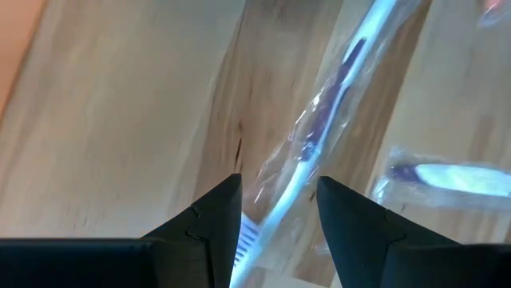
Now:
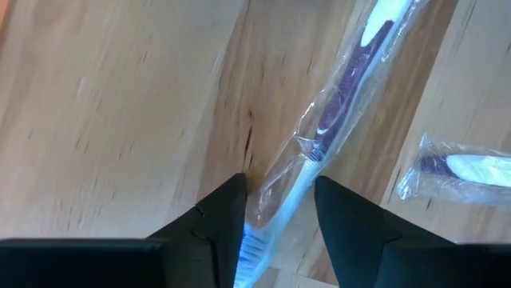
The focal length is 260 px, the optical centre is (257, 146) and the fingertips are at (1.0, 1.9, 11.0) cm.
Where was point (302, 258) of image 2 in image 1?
[288, 259]
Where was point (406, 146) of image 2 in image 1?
[380, 155]
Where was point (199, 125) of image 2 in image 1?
[196, 138]
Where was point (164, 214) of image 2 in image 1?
[163, 217]
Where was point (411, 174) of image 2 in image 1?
[384, 180]
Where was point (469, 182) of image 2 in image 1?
[436, 188]
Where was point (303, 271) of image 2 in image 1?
[288, 271]
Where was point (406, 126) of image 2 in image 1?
[380, 137]
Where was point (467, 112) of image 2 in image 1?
[432, 128]
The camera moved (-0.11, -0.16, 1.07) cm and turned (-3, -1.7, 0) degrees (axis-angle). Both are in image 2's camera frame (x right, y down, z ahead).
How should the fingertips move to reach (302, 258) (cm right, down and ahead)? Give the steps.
Match in image 1: (288, 259)
Lens distortion: small
With the camera's turn undone = (288, 259) rotated by (3, 1.7, 0) degrees = (295, 244)
Disparity in y = 244 - 258 = -14 px
Pixels from centre = 244 - 146 = 98 px
Depth = (focal length × move down - pixels from centre × move ahead) / disparity = (260 × (-0.16) - 98 × 1.07) / (-14) = (-41.6 - 104.86) / (-14) = -146.46 / (-14) = 10.5 cm
Right of the camera = (x - centre x) × depth / focal length = (302 - 257) × 10.5 / 260 = 1.8 cm
Down from the camera = (y - centre y) × depth / focal length = (258 - 146) × 10.5 / 260 = 4.5 cm
From the fingertips = (right, down, depth) - fingertips = (1.8, 4.5, 10.5) - (1.0, 1.9, 11.0) = (0.8, 2.6, -0.5) cm
Would closing now pinch that exact spot? no
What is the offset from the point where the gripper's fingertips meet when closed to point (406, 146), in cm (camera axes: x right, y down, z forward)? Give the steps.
Match in image 1: (380, 155)
Lens distortion: small
With the camera's turn undone = (380, 155) rotated by (3, 1.7, 0) degrees = (390, 141)
Disparity in x = 390 - 406 = -16 px
Pixels from centre = 390 - 257 = 133 px
Depth = (focal length × move right - pixels from centre × move ahead) / disparity = (260 × (-0.11) - 133 × 1.07) / (-16) = (-28.6 - 142.31) / (-16) = -170.91 / (-16) = 10.7 cm
Right of the camera = (x - centre x) × depth / focal length = (406 - 257) × 10.7 / 260 = 6.1 cm
Down from the camera = (y - centre y) × depth / focal length = (146 - 146) × 10.7 / 260 = 0.0 cm
From the fingertips = (right, down, depth) - fingertips = (6.1, 0.0, 10.7) - (1.0, 1.9, 11.0) = (5.1, -1.9, -0.3) cm
Would closing now pinch that exact spot? no
